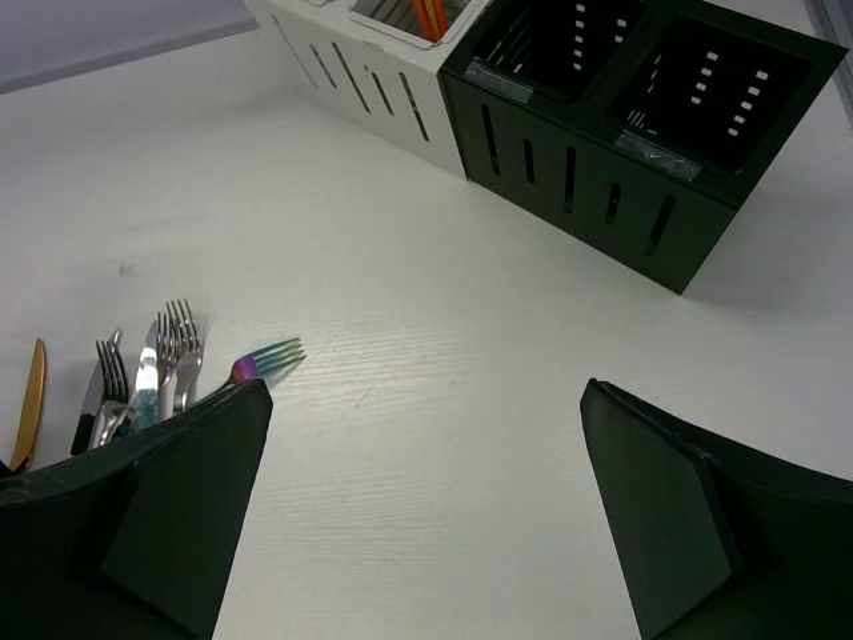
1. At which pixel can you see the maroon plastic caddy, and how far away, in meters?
I don't see the maroon plastic caddy anywhere in the frame.
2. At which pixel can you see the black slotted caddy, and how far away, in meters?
(627, 160), 0.277 meters
